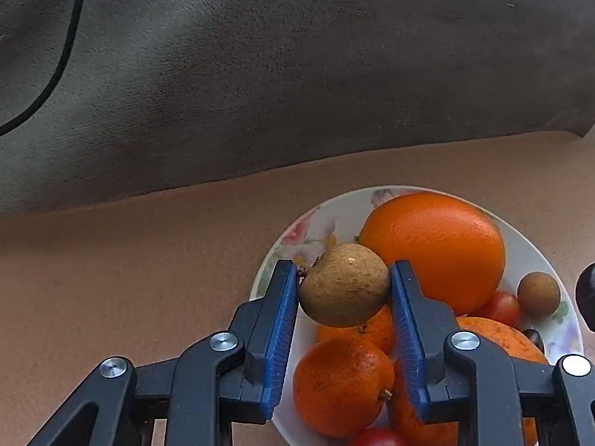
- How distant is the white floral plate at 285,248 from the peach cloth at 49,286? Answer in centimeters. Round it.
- 14 cm
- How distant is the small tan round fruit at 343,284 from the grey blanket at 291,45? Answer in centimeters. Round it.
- 11 cm
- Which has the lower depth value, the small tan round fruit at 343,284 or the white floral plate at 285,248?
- The small tan round fruit
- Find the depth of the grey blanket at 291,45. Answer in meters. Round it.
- 0.17 m
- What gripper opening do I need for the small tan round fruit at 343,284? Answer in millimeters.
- 29 mm
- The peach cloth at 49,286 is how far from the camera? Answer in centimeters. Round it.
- 15 cm
